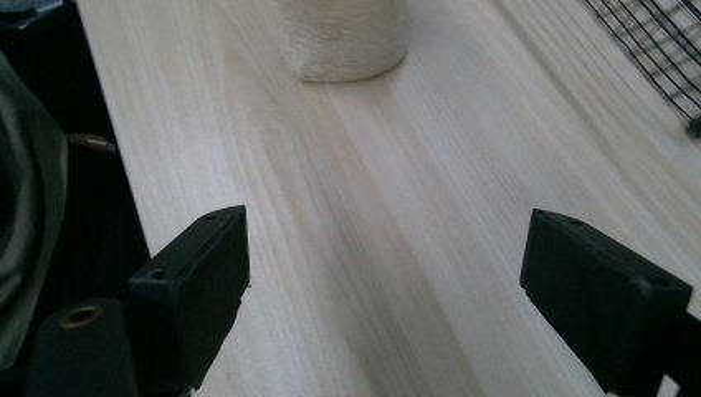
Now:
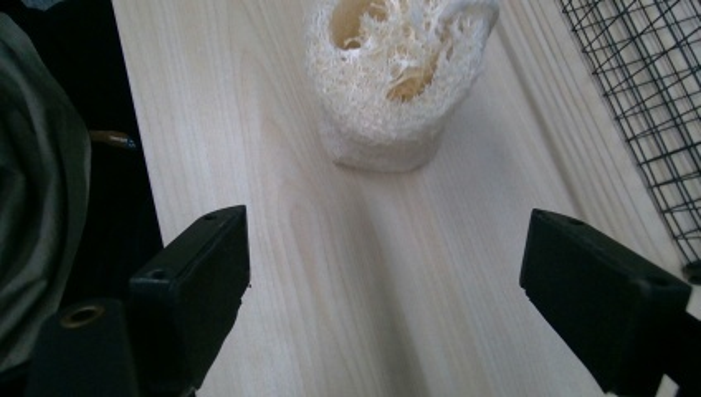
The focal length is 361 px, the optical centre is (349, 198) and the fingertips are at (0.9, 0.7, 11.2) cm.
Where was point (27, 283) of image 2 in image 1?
[2, 276]
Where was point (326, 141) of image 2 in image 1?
[291, 61]
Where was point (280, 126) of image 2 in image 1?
[244, 59]
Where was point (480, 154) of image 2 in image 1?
[450, 52]
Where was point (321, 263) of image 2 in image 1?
[300, 181]
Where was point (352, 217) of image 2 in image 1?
[328, 132]
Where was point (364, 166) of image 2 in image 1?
[332, 78]
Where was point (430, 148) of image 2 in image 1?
[396, 46]
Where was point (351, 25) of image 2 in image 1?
out of view
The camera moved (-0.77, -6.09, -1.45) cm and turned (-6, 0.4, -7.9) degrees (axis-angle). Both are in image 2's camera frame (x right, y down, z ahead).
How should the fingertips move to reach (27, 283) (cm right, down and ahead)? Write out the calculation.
Same point in image 1: (2, 276)
Lens distortion: small
With the camera's turn undone = (2, 276) rotated by (6, -0.4, 7.9) degrees = (-4, 190)
Disparity in y = 190 - 283 = -93 px
Pixels from centre = 190 - 198 = -8 px
Depth = (focal length * move down - pixels from centre * move ahead) / disparity = (361 * (-6.09) - (-8) * (-1.45)) / (-93) = (-2198.49 - 11.6) / (-93) = -2210.09 / (-93) = 23.8 cm
Right of the camera: about -21.5 cm
Down from the camera: about 5.7 cm
Offset = (right, down, depth) - fingertips = (-21.5, 5.7, 23.8) - (0.9, 0.7, 11.2) = (-22.4, 5.0, 12.6) cm
Between the fingers? no
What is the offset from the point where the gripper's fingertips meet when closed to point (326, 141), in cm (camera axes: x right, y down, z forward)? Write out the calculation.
Same point in image 1: (291, 61)
Lens distortion: small
With the camera's turn undone = (291, 61) rotated by (6, -0.4, 7.9) degrees = (309, 8)
Disparity in y = 8 - 141 = -133 px
Pixels from centre = 8 - 198 = -190 px
Depth = (focal length * move down - pixels from centre * move ahead) / disparity = (361 * (-6.09) - (-190) * (-1.45)) / (-133) = (-2198.49 - 275.5) / (-133) = -2473.99 / (-133) = 18.6 cm
Right of the camera = (x - centre x) * depth / focal length = (326 - 349) * 18.6 / 361 = -1.2 cm
Down from the camera = (y - centre y) * depth / focal length = (141 - 198) * 18.6 / 361 = -2.9 cm
Offset = (right, down, depth) - fingertips = (-1.2, -2.9, 18.6) - (0.9, 0.7, 11.2) = (-2.1, -3.6, 7.4) cm
Between the fingers? no
